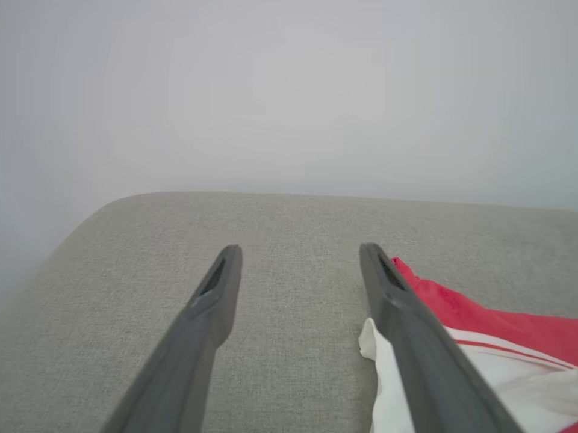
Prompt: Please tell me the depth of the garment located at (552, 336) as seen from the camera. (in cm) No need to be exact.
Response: 22

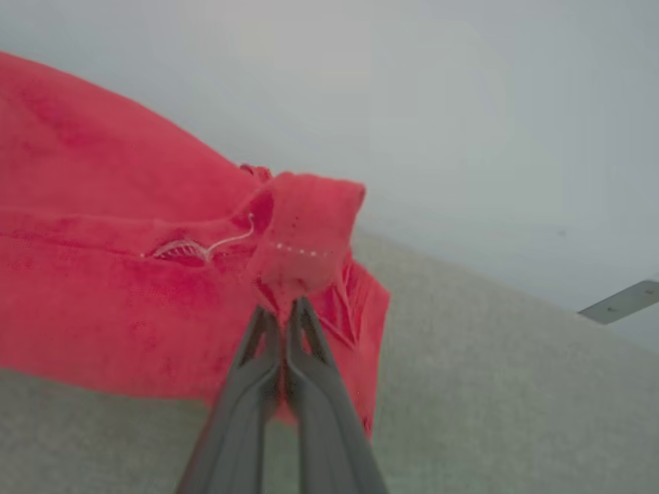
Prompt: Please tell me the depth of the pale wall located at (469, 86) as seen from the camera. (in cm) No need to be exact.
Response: 31

